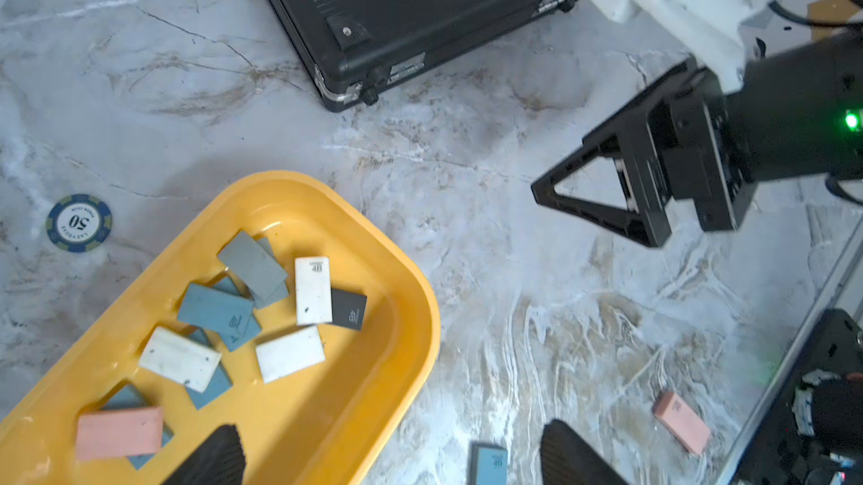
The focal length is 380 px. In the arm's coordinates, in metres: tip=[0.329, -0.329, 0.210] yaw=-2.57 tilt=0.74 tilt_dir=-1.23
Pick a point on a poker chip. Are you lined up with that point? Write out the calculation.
Poker chip: pixel (79, 222)
Spot straight below the gripper: (339, 365)
Offset right in the picture ≈ -0.186 m
Offset up in the picture ≈ 0.095 m
Picture right, in the arm's axes = (cos(yaw), sin(yaw)) = (cos(-2.57), sin(-2.57)) = (-0.841, -0.541)
Picture up, in the arm's axes = (-sin(yaw), cos(yaw)) = (0.541, -0.841)
Move = offset right × picture right + offset up × picture up = -0.186 × (-0.841, -0.541) + 0.095 × (0.541, -0.841) = (0.208, 0.021) m
Target = tip + move = (0.329, -0.329) + (0.208, 0.021) = (0.537, -0.308) m
Distance to move = √(0.208² + 0.021²) = 0.209 m
Lined up (within 0.02 m)? 0.209 ≥ 0.02, so no
